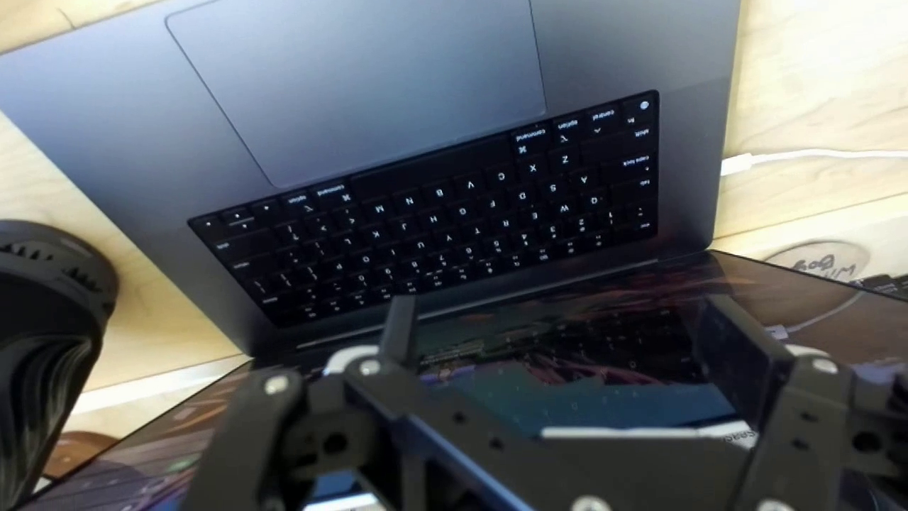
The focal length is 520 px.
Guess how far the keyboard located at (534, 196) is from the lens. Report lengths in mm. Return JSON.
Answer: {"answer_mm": 325}
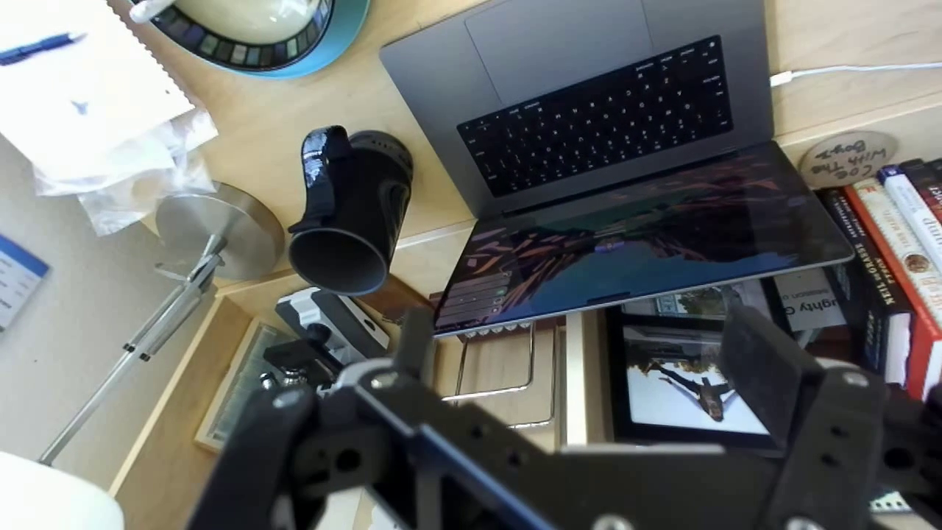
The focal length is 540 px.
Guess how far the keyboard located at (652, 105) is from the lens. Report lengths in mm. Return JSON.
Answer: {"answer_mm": 569}
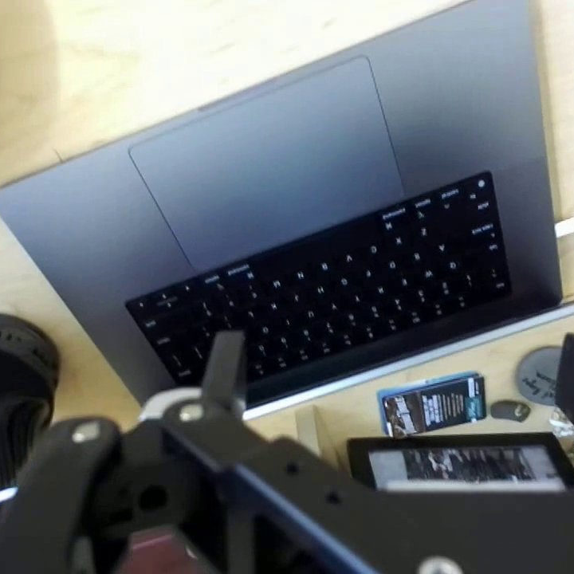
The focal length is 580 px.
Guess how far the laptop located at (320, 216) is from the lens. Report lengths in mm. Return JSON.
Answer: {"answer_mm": 414}
